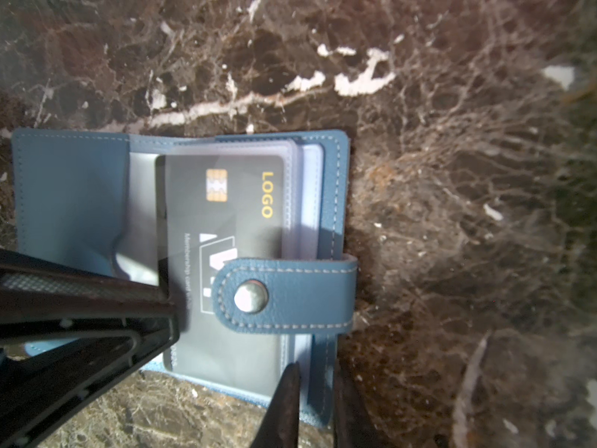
In this picture, the card holder located at [71, 167] is positioned, with respect to the black VIP credit card, to the left.
toward the silver snap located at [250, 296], the camera-relative depth direction for the card holder located at [71, 167]: closer
The card holder located at [71, 167], when compared with the silver snap in the photo, sits on the left.
For the black VIP credit card versus the silver snap in the camera frame, the vertical direction is up.
